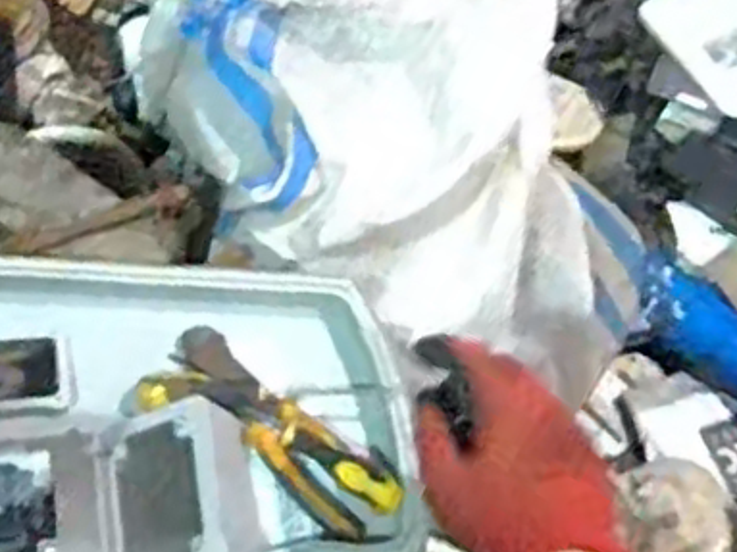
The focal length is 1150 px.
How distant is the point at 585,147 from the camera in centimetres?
131.6

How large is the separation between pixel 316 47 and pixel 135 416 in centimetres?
33.8

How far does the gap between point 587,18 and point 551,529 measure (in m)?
0.988

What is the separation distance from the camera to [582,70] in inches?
56.65

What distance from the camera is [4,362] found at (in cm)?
78.2

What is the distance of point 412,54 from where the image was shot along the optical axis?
34.60 inches

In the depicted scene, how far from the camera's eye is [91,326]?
0.792 meters

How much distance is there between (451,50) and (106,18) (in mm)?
684

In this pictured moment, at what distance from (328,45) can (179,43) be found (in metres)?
0.127

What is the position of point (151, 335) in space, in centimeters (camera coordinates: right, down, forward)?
(-15.4, 4.2, 80.0)

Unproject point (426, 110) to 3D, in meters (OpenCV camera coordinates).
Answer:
(0.039, -0.123, 0.858)

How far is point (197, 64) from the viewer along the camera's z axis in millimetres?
912

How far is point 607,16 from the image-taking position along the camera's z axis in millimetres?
1436

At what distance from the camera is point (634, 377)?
122.0cm

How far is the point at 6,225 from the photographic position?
83.9 centimetres

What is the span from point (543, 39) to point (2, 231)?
42.9 centimetres

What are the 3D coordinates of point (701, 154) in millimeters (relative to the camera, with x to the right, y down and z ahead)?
(340, -131, 1279)
